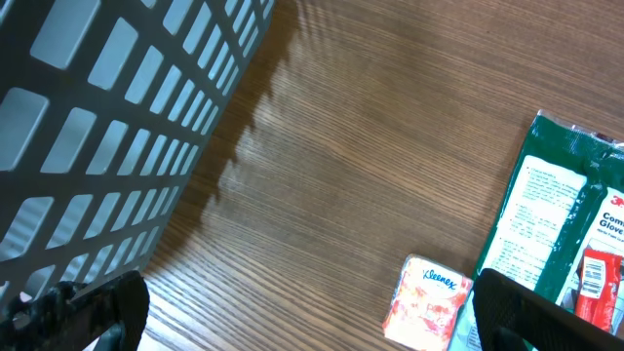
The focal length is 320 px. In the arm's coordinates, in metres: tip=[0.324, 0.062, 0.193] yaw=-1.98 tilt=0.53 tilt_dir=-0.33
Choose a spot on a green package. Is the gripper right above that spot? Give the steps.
Green package: at (560, 215)
Where the gripper would land: (322, 228)
Gap right in the image ≈ 0.210 m
Gap up in the image ≈ 0.015 m
Image right, in the arm's axes = (cos(yaw), sin(yaw)) = (cos(-1.98), sin(-1.98)) = (-0.398, -0.917)
Image up, in the arm's axes = (-sin(yaw), cos(yaw)) = (0.917, -0.398)
Move = gap right × image right + gap up × image up = 0.210 × (-0.398, -0.917) + 0.015 × (0.917, -0.398) = (-0.070, -0.199) m
Goal = tip + move = (0.324, 0.062) + (-0.070, -0.199) = (0.254, -0.137) m
Distance to move = √((-0.070)² + (-0.199)²) = 0.211 m
Lined up (within 0.02 m)? 0.211 ≥ 0.02, so no
